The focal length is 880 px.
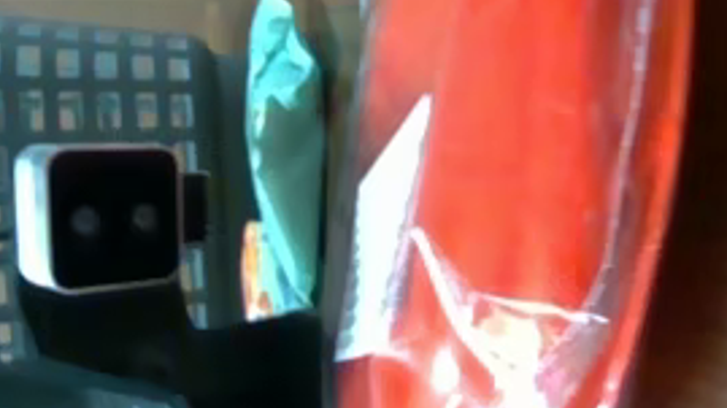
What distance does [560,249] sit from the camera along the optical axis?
13.1 centimetres

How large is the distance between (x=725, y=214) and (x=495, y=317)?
0.152 ft

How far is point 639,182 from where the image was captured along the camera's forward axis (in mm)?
118

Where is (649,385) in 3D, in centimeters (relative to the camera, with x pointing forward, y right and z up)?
(13.4, 4.5, -2.9)

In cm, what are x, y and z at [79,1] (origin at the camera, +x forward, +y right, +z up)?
(98.9, -30.3, 21.8)

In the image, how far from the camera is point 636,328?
0.402ft

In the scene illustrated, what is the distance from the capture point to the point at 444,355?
166mm

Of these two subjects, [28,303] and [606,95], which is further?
[28,303]

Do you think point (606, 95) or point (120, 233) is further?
point (120, 233)

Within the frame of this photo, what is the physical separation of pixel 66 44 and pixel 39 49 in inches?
0.68

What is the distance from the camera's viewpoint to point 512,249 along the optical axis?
0.142 meters

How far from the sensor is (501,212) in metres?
0.145

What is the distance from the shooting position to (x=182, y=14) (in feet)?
3.335

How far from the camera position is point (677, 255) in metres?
0.125

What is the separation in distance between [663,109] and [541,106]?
2.1cm

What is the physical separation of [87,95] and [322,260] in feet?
0.850

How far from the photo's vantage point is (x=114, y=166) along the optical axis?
0.262m

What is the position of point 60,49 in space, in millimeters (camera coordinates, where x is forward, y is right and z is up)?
(594, -195, 99)

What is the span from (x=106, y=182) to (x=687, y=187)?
18.3 centimetres

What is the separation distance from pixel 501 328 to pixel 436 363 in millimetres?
28
